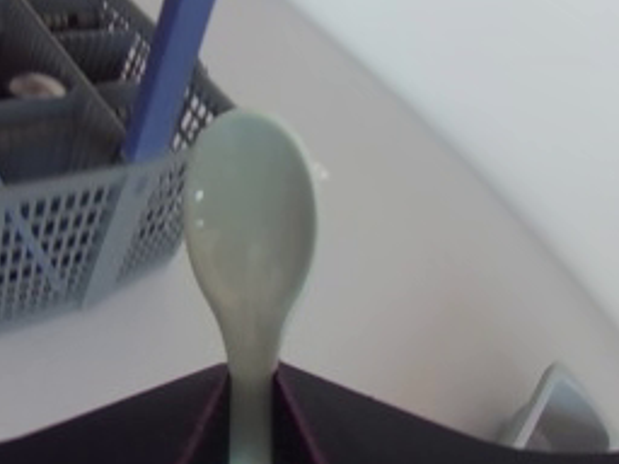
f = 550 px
Q: Need depth of the spot at x=51, y=129 from the camera. Report lengths in metres.
A: about 0.243 meters
Q: With the grey basket at x=13, y=129 as zero, what's the depth of the spot at x=591, y=170? Report lengths in metres.
A: about 0.391 meters
Q: i need the depth for the spot at x=477, y=409
Report lengths in metres.
A: about 0.407 meters
Q: Give me the range from the camera to the spot at x=608, y=126. Report lengths in metres.
A: about 0.590 meters
